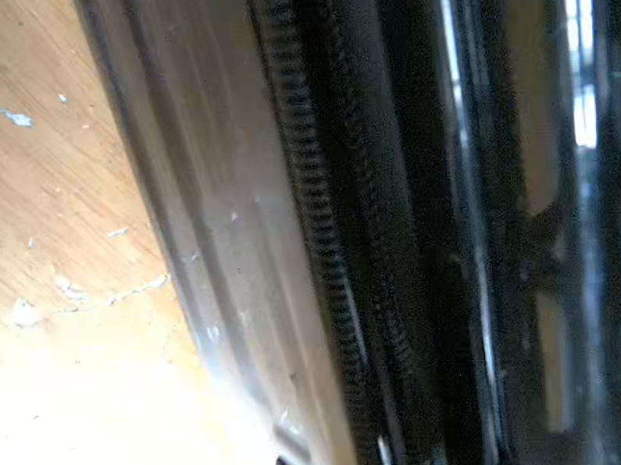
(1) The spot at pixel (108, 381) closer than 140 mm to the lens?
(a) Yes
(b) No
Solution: b
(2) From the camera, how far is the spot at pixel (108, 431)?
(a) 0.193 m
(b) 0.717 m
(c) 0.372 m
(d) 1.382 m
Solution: a
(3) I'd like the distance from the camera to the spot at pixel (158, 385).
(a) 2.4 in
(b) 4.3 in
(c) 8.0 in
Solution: c
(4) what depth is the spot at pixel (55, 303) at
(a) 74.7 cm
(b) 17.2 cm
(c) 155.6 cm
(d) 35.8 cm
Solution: b
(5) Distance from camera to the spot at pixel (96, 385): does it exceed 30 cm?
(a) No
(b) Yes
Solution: a
